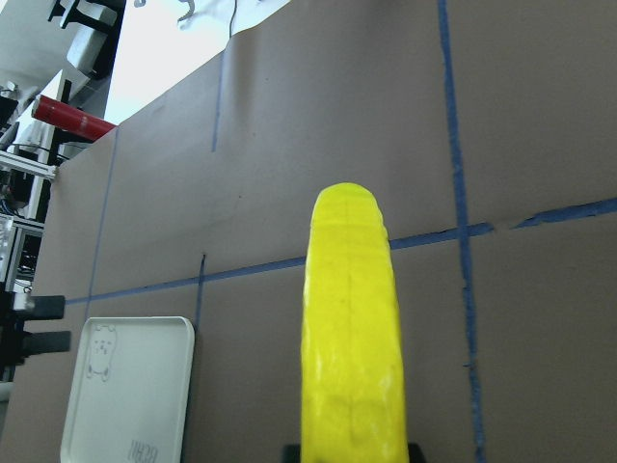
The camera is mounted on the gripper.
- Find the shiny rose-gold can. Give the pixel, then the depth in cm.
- There isn't a shiny rose-gold can in this view.
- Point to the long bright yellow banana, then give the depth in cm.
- <349, 327>, 12.0 cm
